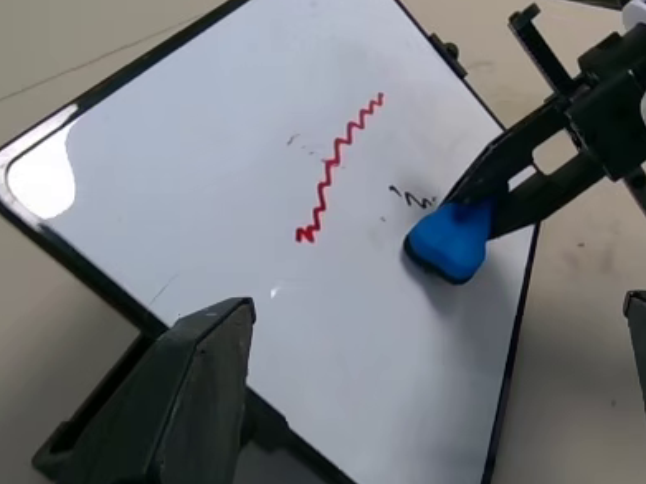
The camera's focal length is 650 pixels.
**Suppose the image is mirrored top-to-bottom; is the red zigzag then positioned lower in it than the blue eraser?
A: yes
B: no**
A

**Scanning this photo from bottom to top, which do you reach first, the blue eraser or the red zigzag?
A: the red zigzag
B: the blue eraser**
B

